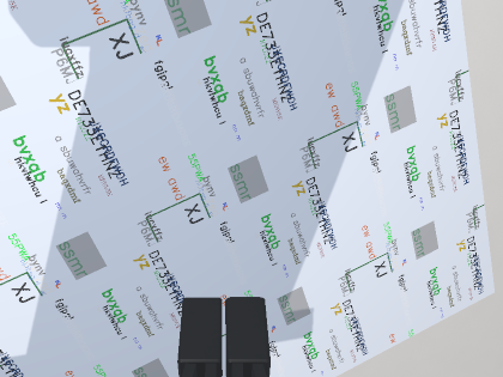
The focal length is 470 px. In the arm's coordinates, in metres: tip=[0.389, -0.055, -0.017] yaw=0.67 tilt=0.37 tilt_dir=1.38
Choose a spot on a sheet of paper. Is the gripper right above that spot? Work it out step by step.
Sheet of paper: pixel (146, 140)
Where the gripper would land: (187, 224)
Gap right in the image ≈ -0.012 m
Gap up in the image ≈ 0.033 m
Image right, in the arm's axes = (cos(yaw), sin(yaw)) = (cos(0.67), sin(0.67)) = (0.784, 0.621)
Image up, in the arm's axes = (-sin(yaw), cos(yaw)) = (-0.621, 0.784)
Move = gap right × image right + gap up × image up = -0.012 × (0.784, 0.621) + 0.033 × (-0.621, 0.784) = (-0.030, 0.018) m
Goal = tip + move = (0.389, -0.055) + (-0.030, 0.018) = (0.359, -0.037) m
Distance to move = √((-0.030)² + 0.018²) = 0.035 m
Lined up (within 0.02 m)? 0.035 ≥ 0.02, so no
